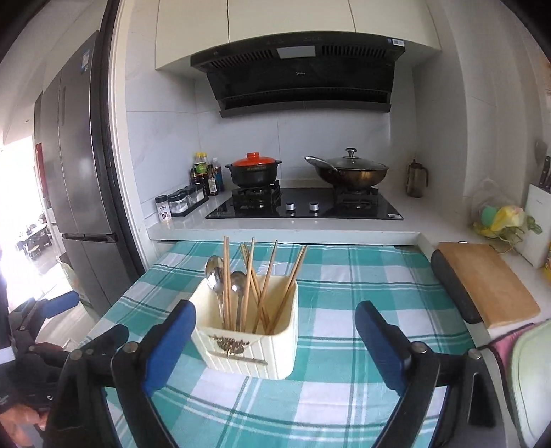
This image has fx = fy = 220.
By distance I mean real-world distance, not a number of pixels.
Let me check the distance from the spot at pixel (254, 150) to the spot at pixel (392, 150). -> roughly 30.4 inches
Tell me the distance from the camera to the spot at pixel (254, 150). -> roughly 46.4 inches
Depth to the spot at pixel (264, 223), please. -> roughly 29.2 inches
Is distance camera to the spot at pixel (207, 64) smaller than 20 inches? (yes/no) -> no
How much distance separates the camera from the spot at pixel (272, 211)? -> roughly 33.0 inches
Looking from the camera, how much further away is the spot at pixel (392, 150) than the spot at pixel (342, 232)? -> roughly 14.7 inches
